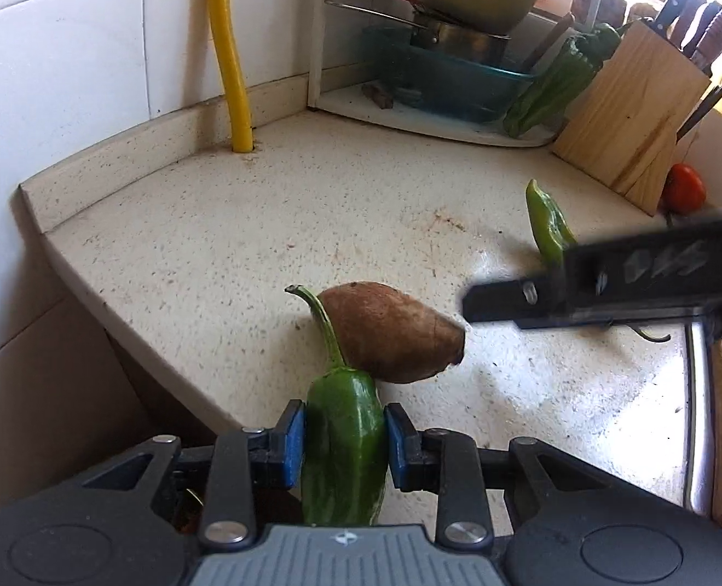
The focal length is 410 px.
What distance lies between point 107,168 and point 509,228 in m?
0.315

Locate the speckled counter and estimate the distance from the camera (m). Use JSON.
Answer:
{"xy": [287, 222], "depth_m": 0.266}

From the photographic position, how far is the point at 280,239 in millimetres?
252

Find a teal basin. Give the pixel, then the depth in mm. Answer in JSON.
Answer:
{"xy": [451, 79], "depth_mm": 394}

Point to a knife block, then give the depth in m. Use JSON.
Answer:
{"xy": [637, 112], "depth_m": 0.358}

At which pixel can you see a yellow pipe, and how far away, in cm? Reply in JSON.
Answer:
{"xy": [229, 46], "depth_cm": 28.0}

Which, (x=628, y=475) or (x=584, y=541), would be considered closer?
(x=584, y=541)

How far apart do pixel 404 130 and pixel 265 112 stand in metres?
0.148

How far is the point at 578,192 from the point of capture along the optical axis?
39.6cm

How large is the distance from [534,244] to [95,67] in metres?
0.355

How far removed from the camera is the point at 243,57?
1.074 feet

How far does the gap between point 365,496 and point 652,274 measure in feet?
0.352

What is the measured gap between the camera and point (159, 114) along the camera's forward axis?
0.289m

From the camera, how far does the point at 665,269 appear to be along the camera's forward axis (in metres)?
0.088

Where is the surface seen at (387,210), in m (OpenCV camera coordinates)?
(0.019, -0.060, 0.295)

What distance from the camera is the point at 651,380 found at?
21.2 centimetres

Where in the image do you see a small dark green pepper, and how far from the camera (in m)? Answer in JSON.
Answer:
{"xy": [341, 429], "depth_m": 0.123}

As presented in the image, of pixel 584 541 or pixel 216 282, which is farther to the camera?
pixel 216 282

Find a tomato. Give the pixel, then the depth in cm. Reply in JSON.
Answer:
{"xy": [683, 193], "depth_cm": 39.4}

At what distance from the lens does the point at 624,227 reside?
1.187ft

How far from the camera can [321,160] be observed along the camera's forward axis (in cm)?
33.9

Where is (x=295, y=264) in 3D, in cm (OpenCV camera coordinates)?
(-3.8, -1.7, 23.7)

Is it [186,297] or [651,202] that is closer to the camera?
[186,297]
